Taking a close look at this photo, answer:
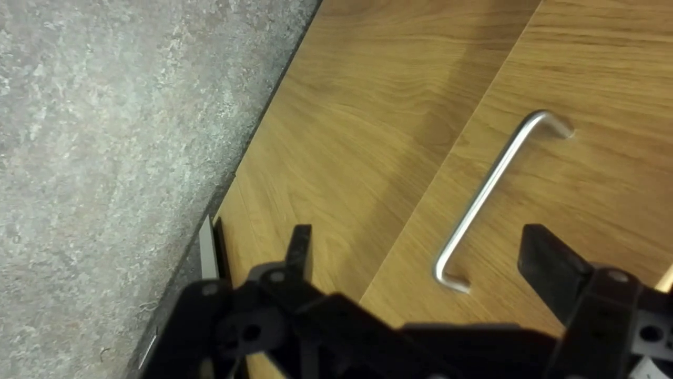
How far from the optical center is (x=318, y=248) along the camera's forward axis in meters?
0.41

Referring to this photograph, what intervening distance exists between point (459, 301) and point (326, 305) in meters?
0.17

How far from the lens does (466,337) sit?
0.09m

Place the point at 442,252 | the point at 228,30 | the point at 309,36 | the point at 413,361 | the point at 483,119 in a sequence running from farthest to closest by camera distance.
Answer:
the point at 228,30
the point at 309,36
the point at 483,119
the point at 442,252
the point at 413,361

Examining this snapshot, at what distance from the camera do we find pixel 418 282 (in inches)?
10.58

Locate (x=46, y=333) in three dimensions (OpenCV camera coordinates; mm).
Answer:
(-702, 345, 930)

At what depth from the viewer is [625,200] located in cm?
17.7

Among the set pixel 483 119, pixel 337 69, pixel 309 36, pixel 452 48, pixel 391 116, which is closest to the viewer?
pixel 483 119

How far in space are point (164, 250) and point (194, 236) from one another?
7.9cm

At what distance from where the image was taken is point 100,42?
74.9 cm

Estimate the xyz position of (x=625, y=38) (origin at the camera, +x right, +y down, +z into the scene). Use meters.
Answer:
(0.150, -0.079, 0.202)

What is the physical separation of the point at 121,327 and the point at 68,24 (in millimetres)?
717

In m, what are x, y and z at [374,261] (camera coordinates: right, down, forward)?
(0.031, 0.061, 0.329)

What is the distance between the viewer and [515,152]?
0.21 meters

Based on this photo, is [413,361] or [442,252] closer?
[413,361]

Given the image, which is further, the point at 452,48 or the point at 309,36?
the point at 309,36

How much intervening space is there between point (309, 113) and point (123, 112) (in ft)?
1.52

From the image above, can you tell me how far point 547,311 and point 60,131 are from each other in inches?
35.69

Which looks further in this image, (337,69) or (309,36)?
(309,36)

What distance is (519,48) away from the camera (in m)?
0.26

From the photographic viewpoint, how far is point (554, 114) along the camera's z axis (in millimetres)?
205

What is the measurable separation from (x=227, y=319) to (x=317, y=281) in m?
0.29

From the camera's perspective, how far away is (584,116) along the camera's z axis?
0.21 meters
